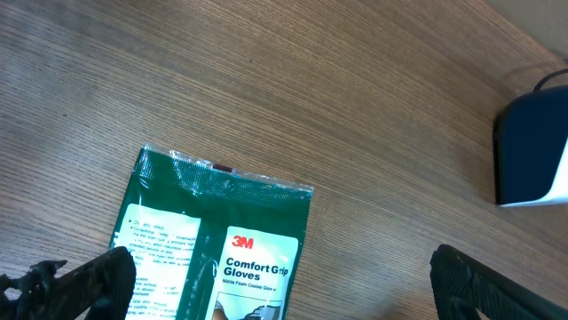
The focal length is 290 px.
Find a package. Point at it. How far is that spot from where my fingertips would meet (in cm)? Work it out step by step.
Where the fingertips would meet: pixel (282, 262), depth ≈ 9.5 cm
Package: pixel (209, 228), depth ≈ 21.1 cm
Ahead = object depth - fingertip depth = 21.1 - 9.5 = 11.6 cm
Right of the fingertips ≈ -5.4 cm
Down from the fingertips ≈ 1.6 cm
Straight-line distance = √(ahead² + right² + down²) = √(11.6² + (-5.4)² + 1.6²) = 12.9 cm
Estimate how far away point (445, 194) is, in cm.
29.7
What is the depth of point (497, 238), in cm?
31.4
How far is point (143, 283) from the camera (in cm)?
19.3
